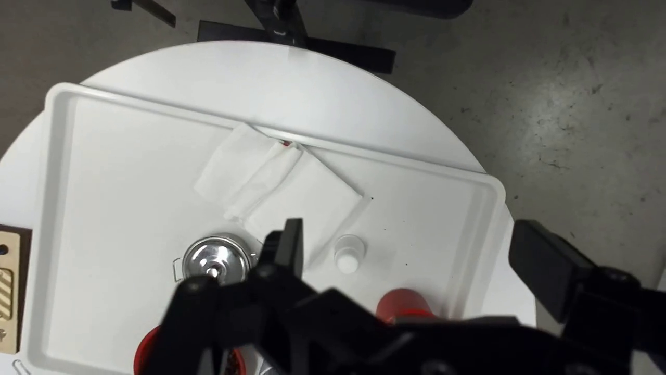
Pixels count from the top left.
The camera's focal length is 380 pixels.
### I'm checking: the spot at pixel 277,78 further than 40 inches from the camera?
No

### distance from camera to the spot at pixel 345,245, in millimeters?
553 millimeters

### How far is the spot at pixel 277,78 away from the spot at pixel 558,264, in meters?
0.474 meters

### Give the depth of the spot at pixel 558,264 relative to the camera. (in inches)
5.1 inches

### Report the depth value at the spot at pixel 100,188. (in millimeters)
570 millimeters

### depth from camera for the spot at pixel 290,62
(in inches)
21.0 inches

